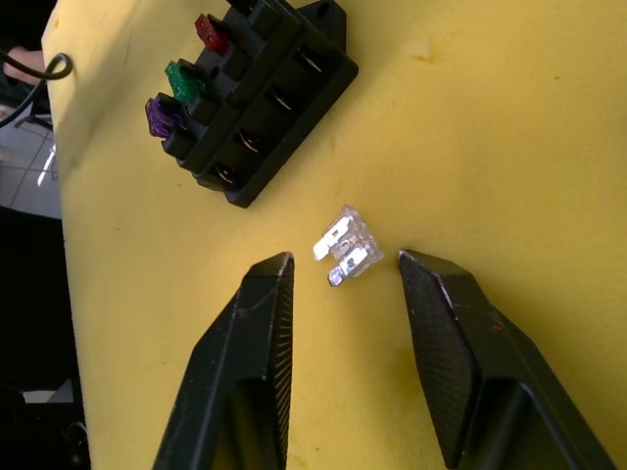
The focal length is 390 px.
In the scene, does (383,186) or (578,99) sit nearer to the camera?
(578,99)

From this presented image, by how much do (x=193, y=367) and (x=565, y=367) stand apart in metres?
0.071

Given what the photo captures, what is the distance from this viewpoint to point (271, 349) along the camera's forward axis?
0.063m

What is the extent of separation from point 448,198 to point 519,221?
1.8 centimetres

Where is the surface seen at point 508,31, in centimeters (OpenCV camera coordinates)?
(4.9, -5.1, 9.6)

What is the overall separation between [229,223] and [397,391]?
0.093 metres

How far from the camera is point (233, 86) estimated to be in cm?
12.4

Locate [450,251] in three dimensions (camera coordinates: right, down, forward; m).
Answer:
(0.034, 0.004, 0.095)

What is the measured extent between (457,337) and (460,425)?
0.015m

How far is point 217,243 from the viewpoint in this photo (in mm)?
158

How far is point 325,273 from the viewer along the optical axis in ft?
0.390

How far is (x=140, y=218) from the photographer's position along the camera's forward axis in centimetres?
20.3

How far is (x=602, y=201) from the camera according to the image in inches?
3.07

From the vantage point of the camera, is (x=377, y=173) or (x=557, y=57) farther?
(x=377, y=173)

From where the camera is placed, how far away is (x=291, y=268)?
95mm

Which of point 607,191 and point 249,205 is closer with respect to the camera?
point 607,191

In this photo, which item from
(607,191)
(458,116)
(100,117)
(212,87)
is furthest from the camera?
(100,117)

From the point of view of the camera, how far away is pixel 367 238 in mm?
109

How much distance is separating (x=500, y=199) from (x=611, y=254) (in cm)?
2.4

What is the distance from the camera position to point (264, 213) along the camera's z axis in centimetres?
14.5

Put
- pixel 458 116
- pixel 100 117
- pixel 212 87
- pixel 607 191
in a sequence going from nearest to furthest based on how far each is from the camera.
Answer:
1. pixel 607 191
2. pixel 458 116
3. pixel 212 87
4. pixel 100 117

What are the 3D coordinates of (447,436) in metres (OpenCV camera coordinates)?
(0.025, 0.038, 0.071)
